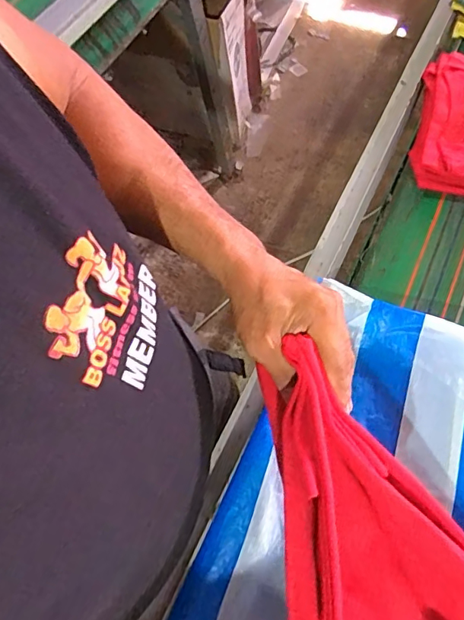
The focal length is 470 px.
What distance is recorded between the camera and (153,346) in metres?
0.308

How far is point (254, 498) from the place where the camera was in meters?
0.442

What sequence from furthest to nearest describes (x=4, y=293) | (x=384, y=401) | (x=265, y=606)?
(x=384, y=401), (x=265, y=606), (x=4, y=293)

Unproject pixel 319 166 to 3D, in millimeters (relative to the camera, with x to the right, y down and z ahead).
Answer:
(318, -521, 1595)

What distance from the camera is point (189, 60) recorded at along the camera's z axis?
134.9 centimetres

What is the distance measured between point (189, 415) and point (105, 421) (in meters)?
0.094

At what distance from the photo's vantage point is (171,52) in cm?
137.3

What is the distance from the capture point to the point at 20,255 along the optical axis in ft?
0.725

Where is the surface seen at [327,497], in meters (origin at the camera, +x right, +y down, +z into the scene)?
(0.071, 0.130, 0.342)

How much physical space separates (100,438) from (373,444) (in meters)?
0.201

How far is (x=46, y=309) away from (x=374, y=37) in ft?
6.797

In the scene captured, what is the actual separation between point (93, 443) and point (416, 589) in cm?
29.5

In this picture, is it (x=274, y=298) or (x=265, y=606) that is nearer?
(x=274, y=298)

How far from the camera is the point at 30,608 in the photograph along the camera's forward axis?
0.228 meters

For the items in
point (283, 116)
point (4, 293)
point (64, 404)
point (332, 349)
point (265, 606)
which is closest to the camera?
point (4, 293)

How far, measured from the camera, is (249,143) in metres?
1.674

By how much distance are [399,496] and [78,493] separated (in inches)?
9.17

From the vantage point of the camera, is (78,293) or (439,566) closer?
(78,293)

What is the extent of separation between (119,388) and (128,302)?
0.047m

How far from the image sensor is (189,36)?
3.608 feet

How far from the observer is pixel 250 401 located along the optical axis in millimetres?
513

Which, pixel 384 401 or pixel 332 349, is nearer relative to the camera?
pixel 332 349

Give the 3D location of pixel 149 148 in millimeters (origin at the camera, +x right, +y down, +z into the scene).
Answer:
(-66, -139, 400)
